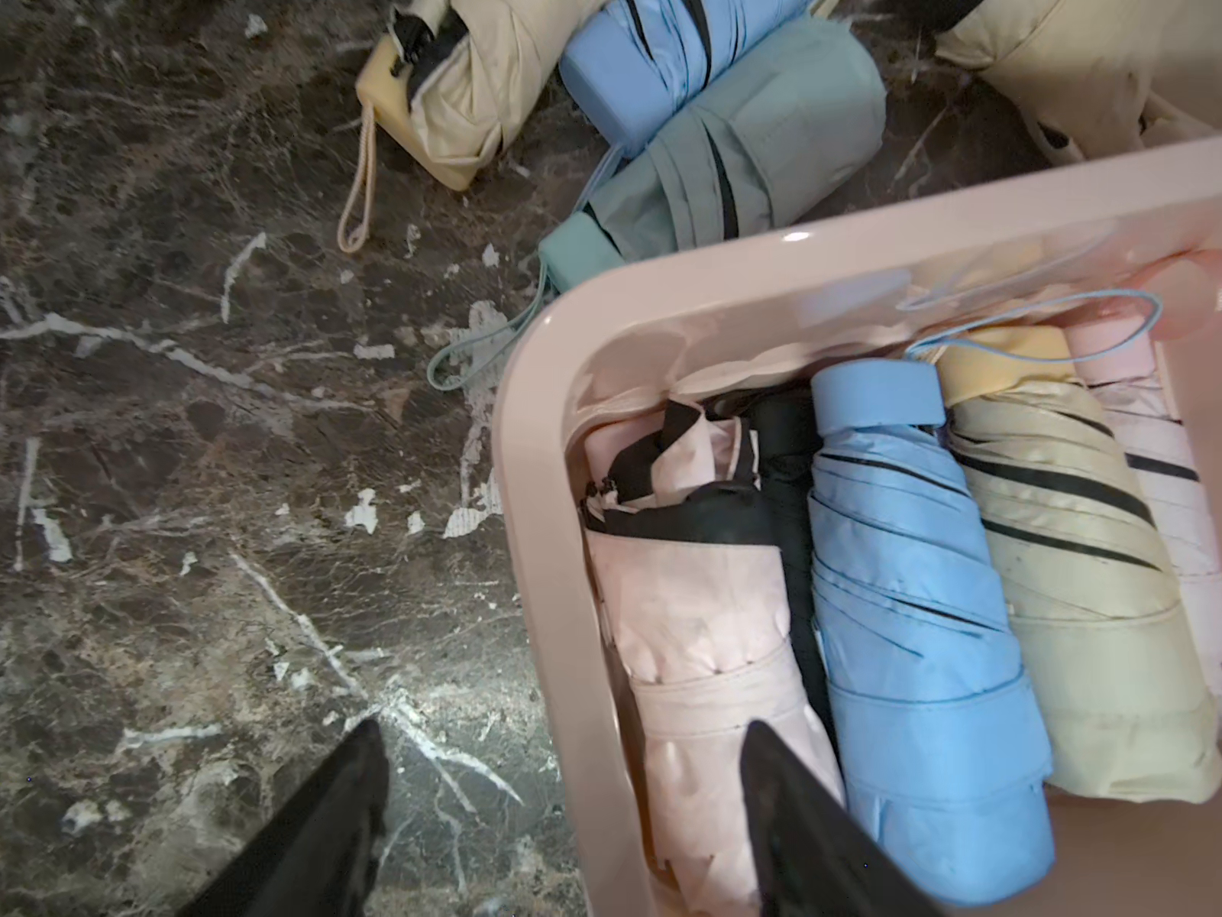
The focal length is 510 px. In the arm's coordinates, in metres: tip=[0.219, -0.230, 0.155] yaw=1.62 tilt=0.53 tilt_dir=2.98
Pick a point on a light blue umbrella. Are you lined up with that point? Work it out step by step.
Light blue umbrella: pixel (941, 730)
Where the gripper would land: (561, 746)
Gap right in the image ≈ 0.126 m
Gap up in the image ≈ -0.027 m, after correcting for the viewing angle (in raw pixels, the point is above the landing spot)
Image right, in the arm's axes = (cos(yaw), sin(yaw)) = (cos(1.62), sin(1.62)) = (-0.049, 0.999)
Image up, in the arm's axes = (-sin(yaw), cos(yaw)) = (-0.999, -0.049)
Move = gap right * image right + gap up * image up = 0.126 * (-0.049, 0.999) + (-0.027) * (-0.999, -0.049) = (0.021, 0.127) m
New position = tip + move = (0.219, -0.230) + (0.021, 0.127) = (0.240, -0.103) m
Length of the move = sqrt(0.021^2 + 0.127^2) = 0.129 m
Lined up (within 0.02 m)? 0.129 >= 0.02, so no
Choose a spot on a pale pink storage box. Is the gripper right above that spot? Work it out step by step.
Pale pink storage box: pixel (707, 319)
Where the gripper would land: (561, 746)
Gap right in the image ≈ 0.031 m
Gap up in the image ≈ 0.077 m
Image right, in the arm's axes = (cos(yaw), sin(yaw)) = (cos(1.62), sin(1.62)) = (-0.049, 0.999)
Image up, in the arm's axes = (-sin(yaw), cos(yaw)) = (-0.999, -0.049)
Move = gap right * image right + gap up * image up = 0.031 * (-0.049, 0.999) + 0.077 * (-0.999, -0.049) = (-0.078, 0.027) m
New position = tip + move = (0.219, -0.230) + (-0.078, 0.027) = (0.141, -0.203) m
Length of the move = sqrt((-0.078)^2 + 0.027^2) = 0.083 m
Lined up (within 0.02 m)? 0.083 >= 0.02, so no
